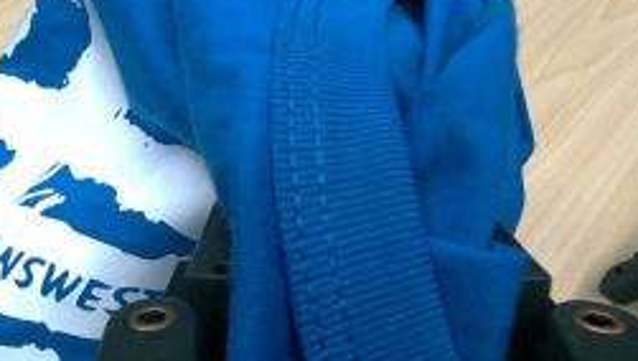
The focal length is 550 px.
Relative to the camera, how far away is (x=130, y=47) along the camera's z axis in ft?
0.301

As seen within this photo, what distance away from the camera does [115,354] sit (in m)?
0.063

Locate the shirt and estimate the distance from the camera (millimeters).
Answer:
(357,156), 68 millimeters

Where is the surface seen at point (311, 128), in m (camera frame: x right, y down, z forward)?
(-0.001, -0.006, 0.069)

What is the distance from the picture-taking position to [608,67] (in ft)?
1.172

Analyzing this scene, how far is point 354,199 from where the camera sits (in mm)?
67

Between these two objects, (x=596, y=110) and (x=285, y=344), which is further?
(x=596, y=110)

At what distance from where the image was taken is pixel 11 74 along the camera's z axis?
0.126m

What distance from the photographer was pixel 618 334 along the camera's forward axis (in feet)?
0.228

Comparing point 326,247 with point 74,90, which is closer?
point 326,247

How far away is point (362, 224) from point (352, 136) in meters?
0.011

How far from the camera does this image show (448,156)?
7.7 cm

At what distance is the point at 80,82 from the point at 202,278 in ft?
0.210

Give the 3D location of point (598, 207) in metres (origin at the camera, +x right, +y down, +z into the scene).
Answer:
(0.143, 0.014, 0.287)

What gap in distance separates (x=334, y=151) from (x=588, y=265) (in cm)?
23.7

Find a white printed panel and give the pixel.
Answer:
(52, 217)

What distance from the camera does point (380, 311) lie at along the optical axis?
0.065m

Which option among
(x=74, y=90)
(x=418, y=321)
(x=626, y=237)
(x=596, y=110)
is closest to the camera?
(x=418, y=321)
